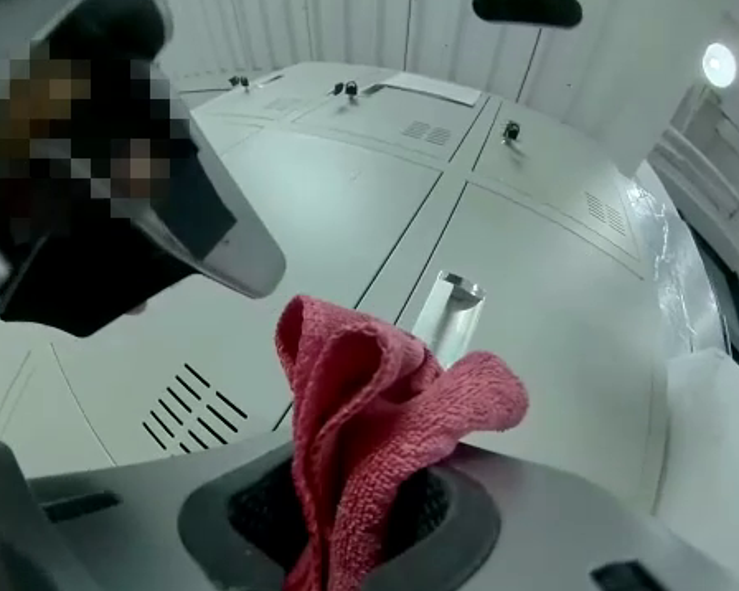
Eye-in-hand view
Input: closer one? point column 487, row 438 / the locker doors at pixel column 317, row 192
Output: point column 487, row 438
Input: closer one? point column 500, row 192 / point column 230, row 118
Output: point column 500, row 192
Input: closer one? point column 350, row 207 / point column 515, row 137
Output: point column 350, row 207
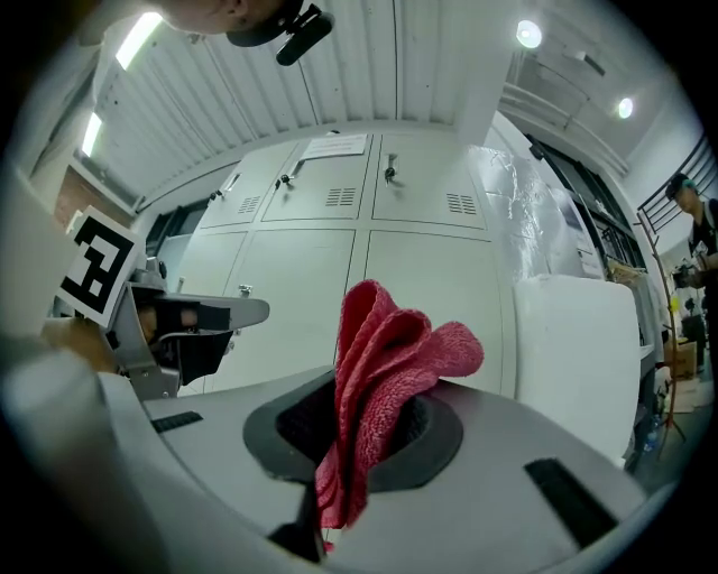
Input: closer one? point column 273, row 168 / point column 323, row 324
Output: point column 323, row 324
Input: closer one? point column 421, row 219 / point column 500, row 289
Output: point column 500, row 289
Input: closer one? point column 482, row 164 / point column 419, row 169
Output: point column 419, row 169
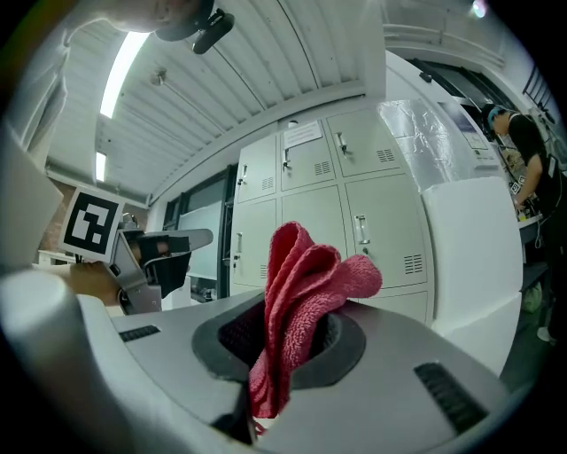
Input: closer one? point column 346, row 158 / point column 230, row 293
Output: point column 346, row 158
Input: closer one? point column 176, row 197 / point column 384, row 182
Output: point column 384, row 182
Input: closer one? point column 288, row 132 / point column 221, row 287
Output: point column 288, row 132
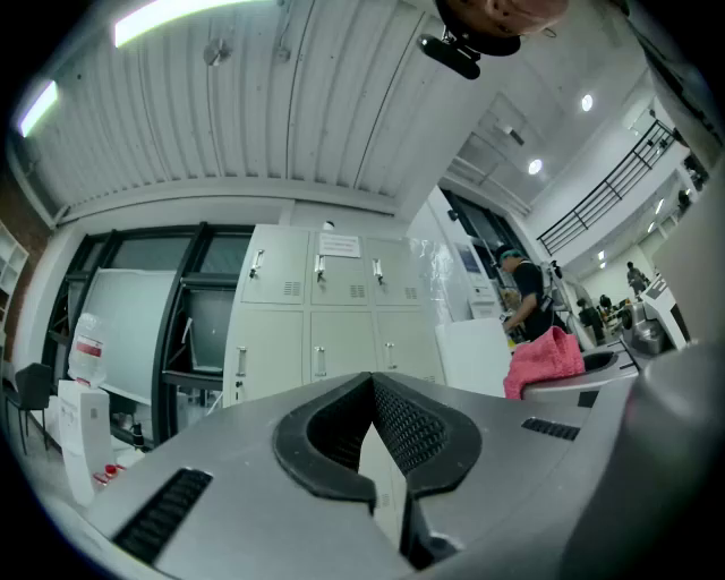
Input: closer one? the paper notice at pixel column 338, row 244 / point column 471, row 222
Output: the paper notice at pixel column 338, row 244
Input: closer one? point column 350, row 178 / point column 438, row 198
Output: point column 350, row 178
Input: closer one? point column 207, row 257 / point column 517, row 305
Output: point column 207, row 257
